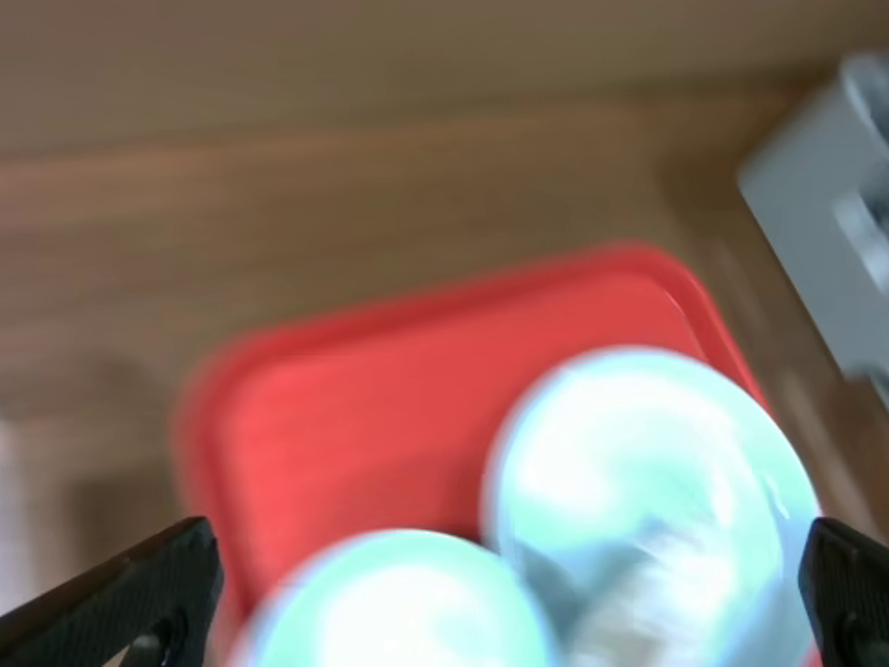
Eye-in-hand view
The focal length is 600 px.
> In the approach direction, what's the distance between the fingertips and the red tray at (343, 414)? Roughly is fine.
18 centimeters
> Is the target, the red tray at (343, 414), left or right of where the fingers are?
Left
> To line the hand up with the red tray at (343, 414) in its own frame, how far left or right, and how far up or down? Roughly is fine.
Left by 9 centimeters and down by 10 centimeters
